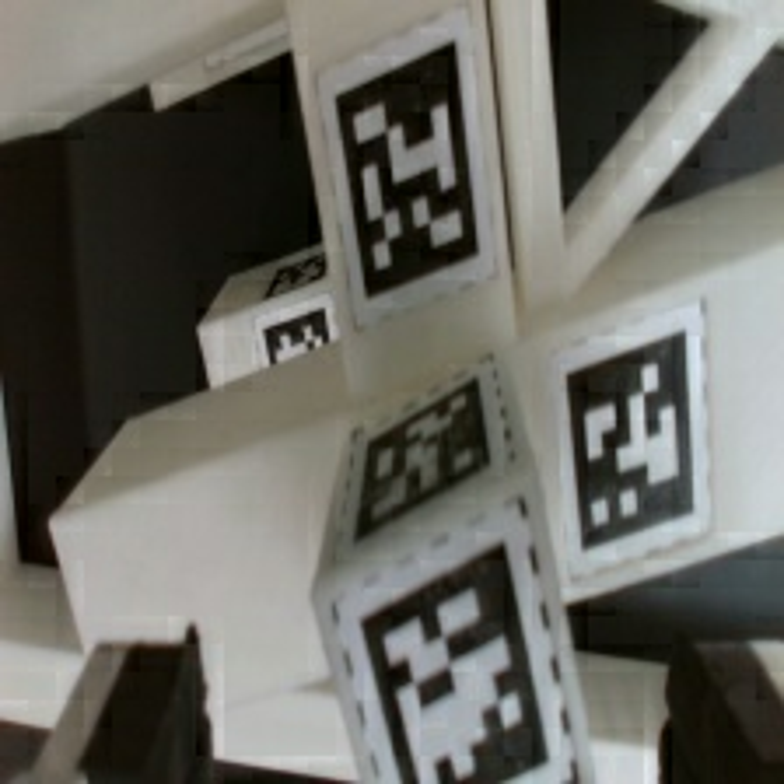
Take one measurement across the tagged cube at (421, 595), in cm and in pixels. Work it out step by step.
Physical size ≈ 3.0 cm
Edge pixels: (321, 617), (550, 567)
Size in the image = √((550 - 321)² + (617 - 567)²) = 234 px
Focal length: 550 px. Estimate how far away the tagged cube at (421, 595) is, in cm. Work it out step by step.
Distance = focal length × physical size / size in the image = 550 × 3.0 / 234 = 7.1 cm
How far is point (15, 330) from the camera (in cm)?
20.7
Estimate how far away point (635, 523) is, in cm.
10.2
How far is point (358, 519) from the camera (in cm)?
8.0
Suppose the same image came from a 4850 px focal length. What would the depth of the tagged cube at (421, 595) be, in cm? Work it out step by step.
Distance = focal length × physical size / size in the image = 4850 × 3.0 / 234 = 62.2 cm
